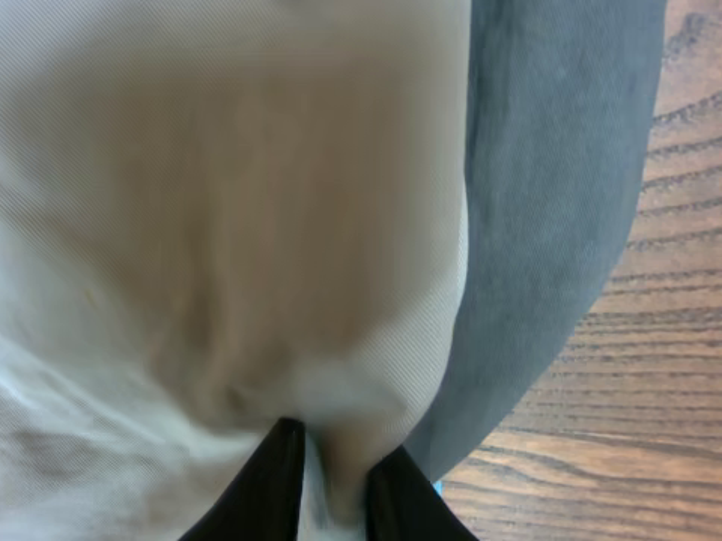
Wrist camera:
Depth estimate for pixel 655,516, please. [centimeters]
16.2
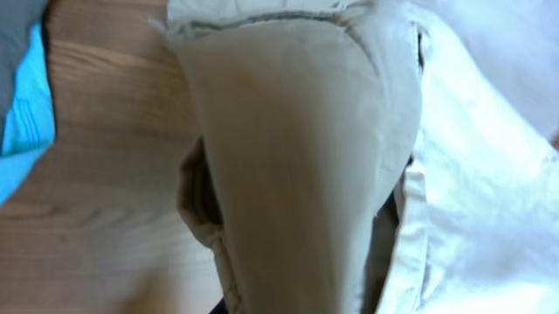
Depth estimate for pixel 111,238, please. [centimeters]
31.0
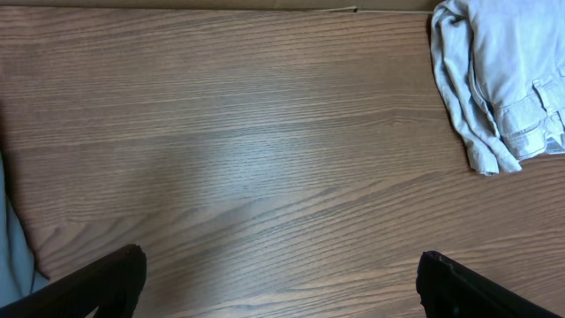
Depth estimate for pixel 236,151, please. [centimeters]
37.0
